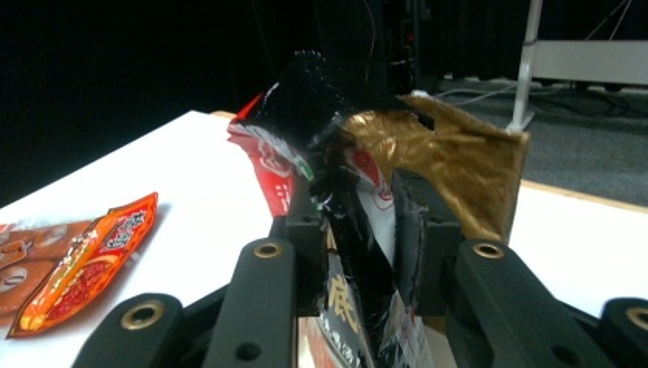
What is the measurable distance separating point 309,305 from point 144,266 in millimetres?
353

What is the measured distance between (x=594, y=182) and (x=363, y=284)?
1.501m

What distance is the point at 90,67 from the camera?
1.126 meters

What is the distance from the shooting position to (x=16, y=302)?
0.335 m

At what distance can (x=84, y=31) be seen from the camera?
109.3 cm

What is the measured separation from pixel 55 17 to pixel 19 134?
37.2 centimetres

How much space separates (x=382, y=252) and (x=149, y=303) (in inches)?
2.14

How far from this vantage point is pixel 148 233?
1.361ft

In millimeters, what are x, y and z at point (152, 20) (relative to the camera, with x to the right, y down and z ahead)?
(-639, -608, 1249)

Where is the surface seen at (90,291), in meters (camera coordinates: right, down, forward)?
(-0.230, 0.106, 0.331)

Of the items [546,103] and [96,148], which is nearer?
[96,148]

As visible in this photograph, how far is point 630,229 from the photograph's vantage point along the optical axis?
288 millimetres

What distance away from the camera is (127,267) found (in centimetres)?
37.2

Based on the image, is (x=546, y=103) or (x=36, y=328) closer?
(x=36, y=328)

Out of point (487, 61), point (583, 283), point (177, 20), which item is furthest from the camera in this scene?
point (487, 61)

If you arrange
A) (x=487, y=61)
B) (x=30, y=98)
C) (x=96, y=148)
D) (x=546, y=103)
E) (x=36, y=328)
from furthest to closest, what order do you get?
1. (x=487, y=61)
2. (x=546, y=103)
3. (x=96, y=148)
4. (x=30, y=98)
5. (x=36, y=328)

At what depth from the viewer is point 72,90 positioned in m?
1.098

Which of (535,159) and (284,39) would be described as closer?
(535,159)

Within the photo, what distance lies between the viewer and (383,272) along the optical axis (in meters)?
0.089

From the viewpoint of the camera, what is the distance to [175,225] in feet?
1.372

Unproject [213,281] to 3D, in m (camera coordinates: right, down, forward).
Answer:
(-0.109, 0.096, 0.332)

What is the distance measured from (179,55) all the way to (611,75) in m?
1.678

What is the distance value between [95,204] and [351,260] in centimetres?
53.6
